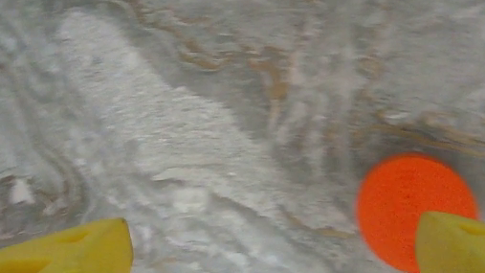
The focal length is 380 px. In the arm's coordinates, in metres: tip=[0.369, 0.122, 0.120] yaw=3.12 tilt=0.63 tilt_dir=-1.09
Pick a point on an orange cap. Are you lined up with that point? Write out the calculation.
Orange cap: pixel (407, 186)
Going straight down, the gripper lands at: (339, 178)
Error right in the image ≈ 0.032 m
Error up in the image ≈ 0.000 m
Image right, in the arm's axes = (cos(yaw), sin(yaw)) = (cos(3.12), sin(3.12)) = (-1.000, 0.022)
Image up, in the arm's axes = (-sin(yaw), cos(yaw)) = (-0.022, -1.000)
Move = error right * image right + error up * image up = 0.032 * (-1.000, 0.022) + 0.000 * (-0.022, -1.000) = (-0.032, 0.001) m
New position = tip + move = (0.369, 0.122) + (-0.032, 0.001) = (0.337, 0.123) m
Length of the move = sqrt((-0.032)^2 + 0.001^2) = 0.032 m
Lined up (within 0.02 m)? 0.032 >= 0.02, so no
